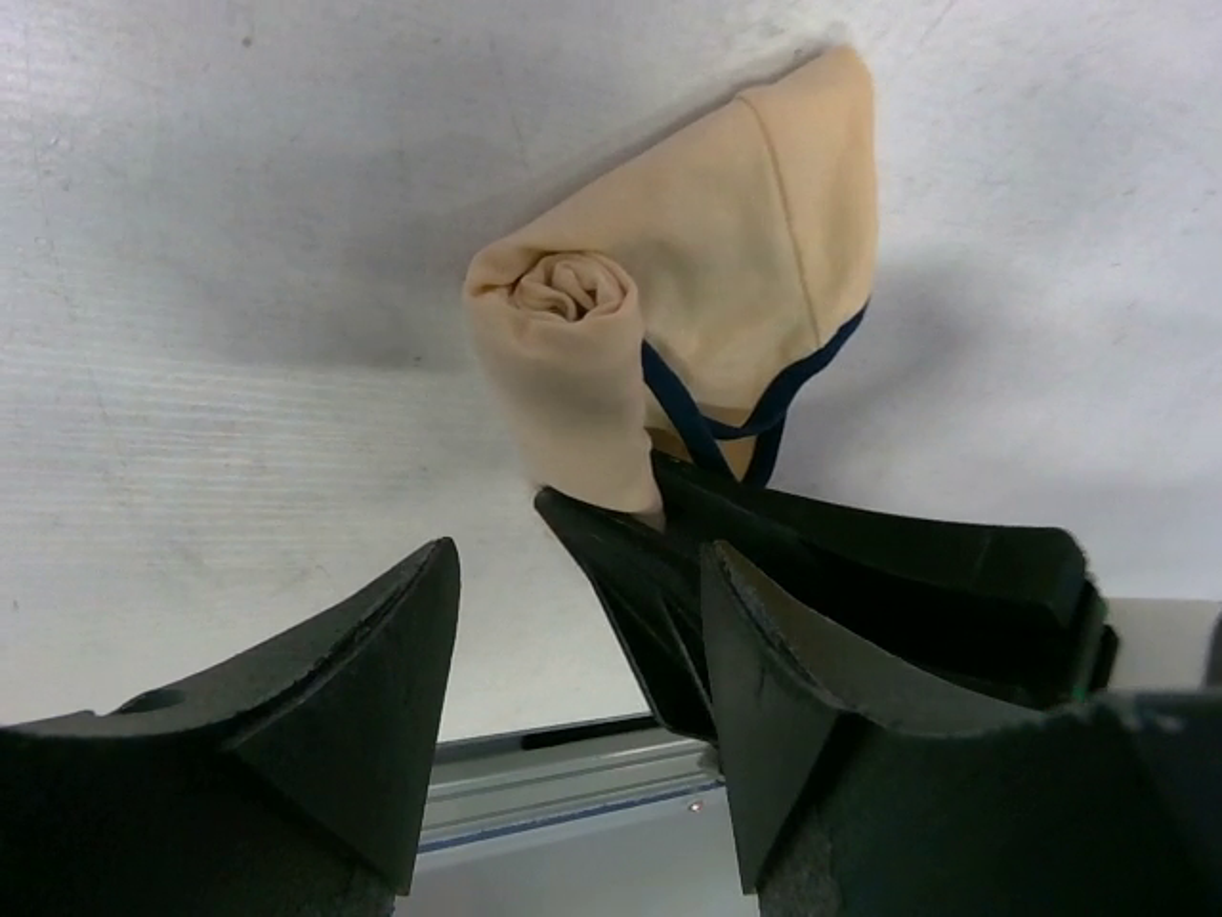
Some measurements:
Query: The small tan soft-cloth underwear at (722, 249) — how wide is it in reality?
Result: I'd put it at 101 millimetres.
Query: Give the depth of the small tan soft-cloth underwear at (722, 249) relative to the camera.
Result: Somewhere near 175 millimetres.
